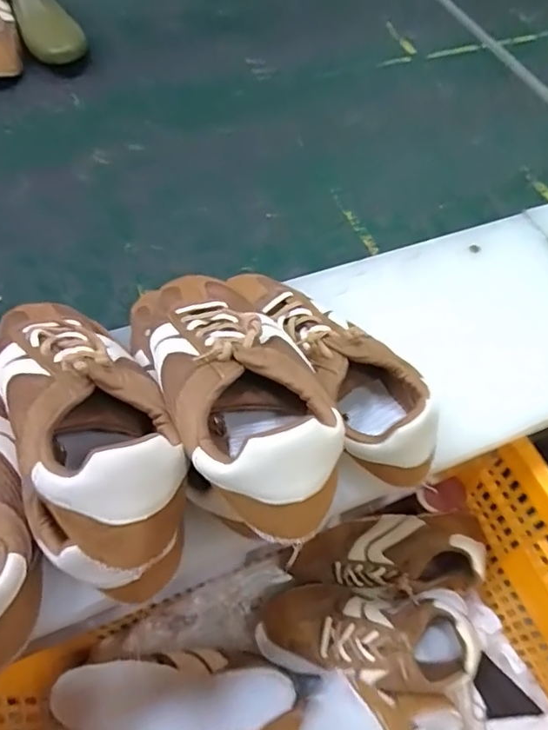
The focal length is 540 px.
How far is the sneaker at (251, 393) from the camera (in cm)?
39.2
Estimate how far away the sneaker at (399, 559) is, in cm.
70.7
